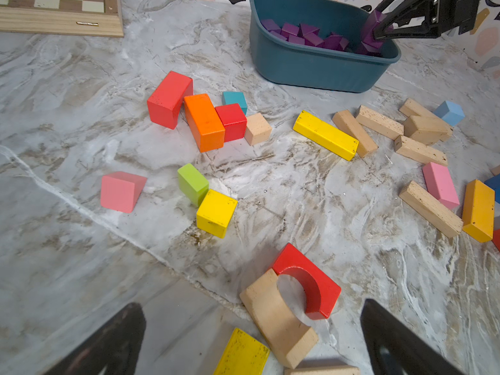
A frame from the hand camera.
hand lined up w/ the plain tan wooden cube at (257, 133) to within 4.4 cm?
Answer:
Yes.
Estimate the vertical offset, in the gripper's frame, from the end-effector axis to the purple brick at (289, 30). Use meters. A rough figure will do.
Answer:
Up: 0.15 m.
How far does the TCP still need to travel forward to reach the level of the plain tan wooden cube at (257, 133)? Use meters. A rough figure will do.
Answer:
0.20 m.
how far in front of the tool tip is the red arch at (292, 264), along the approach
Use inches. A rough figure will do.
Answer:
3 in.
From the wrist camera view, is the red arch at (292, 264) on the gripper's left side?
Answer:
No.
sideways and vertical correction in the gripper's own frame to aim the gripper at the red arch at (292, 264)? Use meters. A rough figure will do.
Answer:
Right: 0.03 m / down: 0.05 m.
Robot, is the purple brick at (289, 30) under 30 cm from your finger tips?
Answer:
No.
